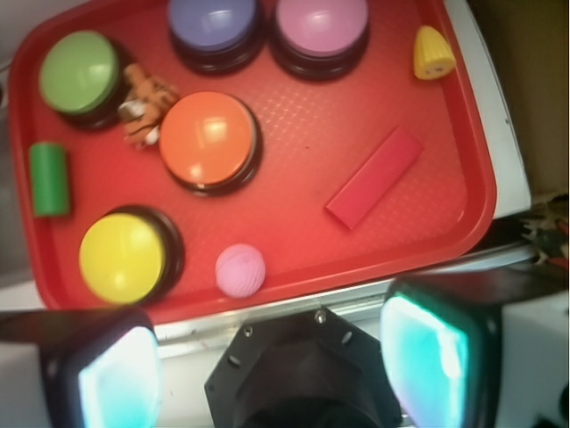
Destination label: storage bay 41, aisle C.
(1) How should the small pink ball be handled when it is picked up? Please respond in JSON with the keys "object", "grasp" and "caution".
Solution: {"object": "pink ball", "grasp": "close the fingers gently on opposite sides of the ball", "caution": "avoid nudging it beforehand, as it may roll"}
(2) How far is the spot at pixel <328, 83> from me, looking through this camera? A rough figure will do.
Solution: About 25 cm.
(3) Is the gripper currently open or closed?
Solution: The gripper is open, with its two fingers held apart.
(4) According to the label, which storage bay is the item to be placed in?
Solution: The item is to be placed in storage bay 41.
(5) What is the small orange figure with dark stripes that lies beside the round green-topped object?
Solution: A toy tiger
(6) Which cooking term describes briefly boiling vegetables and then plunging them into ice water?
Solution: Blanching
